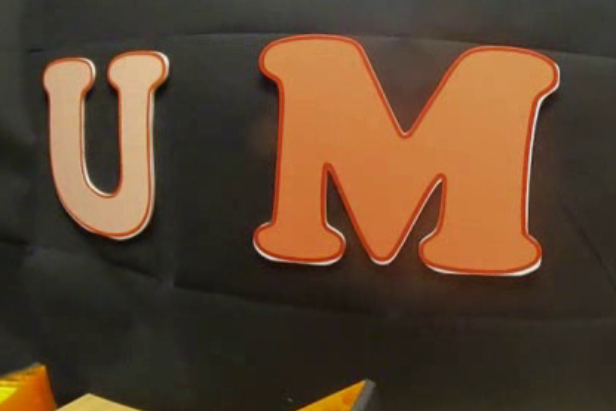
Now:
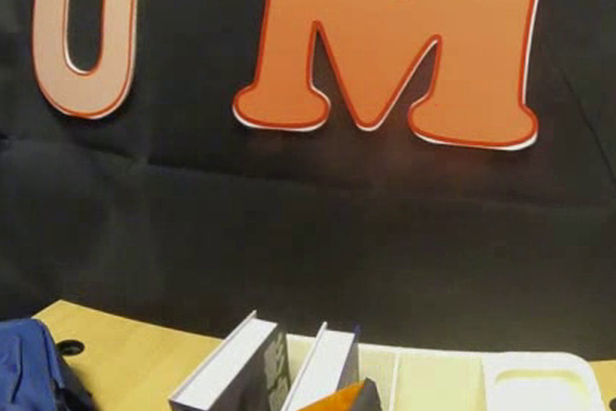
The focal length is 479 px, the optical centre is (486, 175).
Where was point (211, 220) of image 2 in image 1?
[238, 339]
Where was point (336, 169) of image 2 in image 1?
[354, 295]
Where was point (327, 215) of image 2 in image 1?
[349, 337]
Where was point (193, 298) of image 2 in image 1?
[222, 409]
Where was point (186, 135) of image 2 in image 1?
[209, 263]
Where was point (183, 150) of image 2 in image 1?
[207, 276]
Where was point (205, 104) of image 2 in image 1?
[226, 236]
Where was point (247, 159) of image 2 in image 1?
[269, 286]
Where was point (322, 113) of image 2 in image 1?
[339, 249]
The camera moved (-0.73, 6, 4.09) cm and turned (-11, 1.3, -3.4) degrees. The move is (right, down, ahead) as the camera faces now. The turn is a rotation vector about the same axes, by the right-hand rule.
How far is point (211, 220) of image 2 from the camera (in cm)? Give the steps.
Same point in image 1: (238, 339)
Lens distortion: too large to triangulate
Depth by eye ≈ 56.9 cm
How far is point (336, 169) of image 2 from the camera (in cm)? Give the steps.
Same point in image 1: (354, 295)
Lens distortion: too large to triangulate
Depth by eye ≈ 55.9 cm
